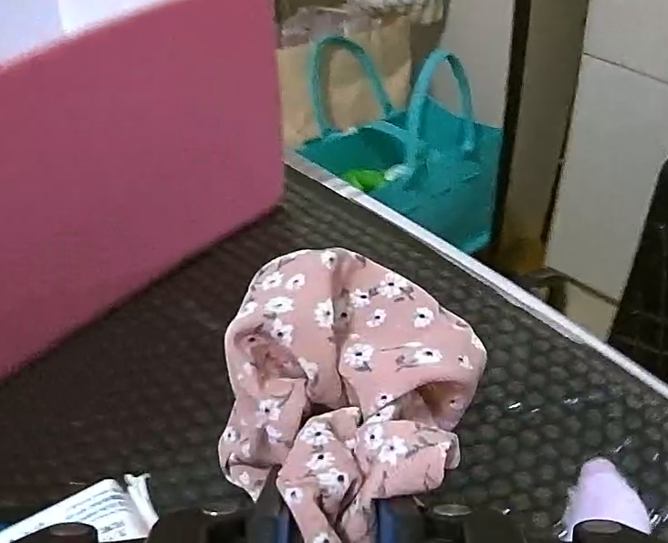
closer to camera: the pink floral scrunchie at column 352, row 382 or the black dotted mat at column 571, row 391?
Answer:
The pink floral scrunchie.
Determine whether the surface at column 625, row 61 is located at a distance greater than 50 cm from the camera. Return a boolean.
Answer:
True
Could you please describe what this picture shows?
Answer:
A bunched-up piece of floral fabric is at the gripper above a dark, bumpy-textured surface, with a large pink object to the left and a teal container with handles in the background.
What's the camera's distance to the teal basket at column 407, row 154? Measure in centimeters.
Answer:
91.5 cm.
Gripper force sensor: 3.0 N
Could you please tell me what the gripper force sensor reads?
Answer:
3.0 N
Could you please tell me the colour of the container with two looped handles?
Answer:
It is teal.
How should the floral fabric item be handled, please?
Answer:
Grip a fold gently, without snagging it.
